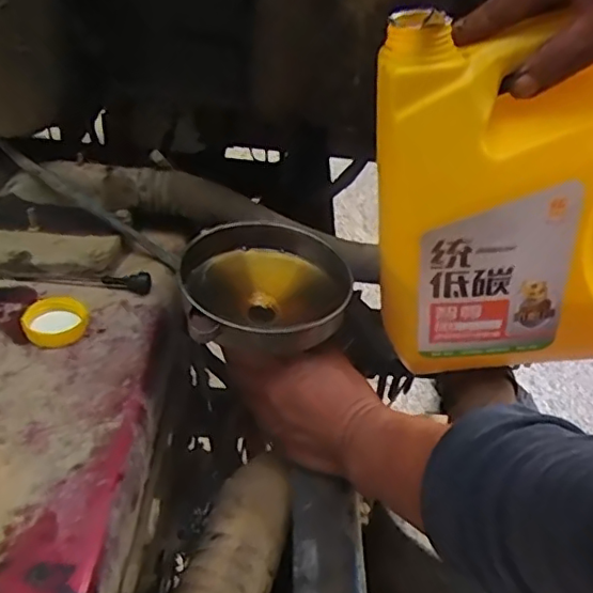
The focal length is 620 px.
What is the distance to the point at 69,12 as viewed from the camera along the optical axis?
509 mm

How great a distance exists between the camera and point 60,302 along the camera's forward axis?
0.503 meters

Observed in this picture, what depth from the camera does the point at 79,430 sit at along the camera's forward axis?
42.9 cm

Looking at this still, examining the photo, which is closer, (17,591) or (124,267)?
(17,591)

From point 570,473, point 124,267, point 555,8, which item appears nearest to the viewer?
point 570,473

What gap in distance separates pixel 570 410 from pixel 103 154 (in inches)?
49.09

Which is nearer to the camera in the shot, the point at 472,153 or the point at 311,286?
the point at 472,153

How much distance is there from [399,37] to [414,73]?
0.026 meters

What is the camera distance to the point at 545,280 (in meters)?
0.463

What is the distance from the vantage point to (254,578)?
1.442ft

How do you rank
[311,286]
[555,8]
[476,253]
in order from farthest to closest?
[311,286]
[476,253]
[555,8]

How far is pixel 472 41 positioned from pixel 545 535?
1.012 feet

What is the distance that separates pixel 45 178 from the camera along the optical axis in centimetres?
56.6

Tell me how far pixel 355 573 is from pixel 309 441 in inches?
3.93

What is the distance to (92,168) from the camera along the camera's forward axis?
23.05 inches

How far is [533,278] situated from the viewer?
46.3 cm

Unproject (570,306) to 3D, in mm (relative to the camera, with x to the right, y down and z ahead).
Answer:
(212, 7, 483)

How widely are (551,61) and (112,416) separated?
374 millimetres

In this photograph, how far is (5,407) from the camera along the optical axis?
431 millimetres

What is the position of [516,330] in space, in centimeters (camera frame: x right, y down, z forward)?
(17.5, 2.7, 49.5)

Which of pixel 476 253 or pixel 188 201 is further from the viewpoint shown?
pixel 188 201

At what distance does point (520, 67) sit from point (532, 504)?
0.913ft

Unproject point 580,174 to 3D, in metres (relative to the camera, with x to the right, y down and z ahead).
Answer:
(0.189, -0.081, 0.415)
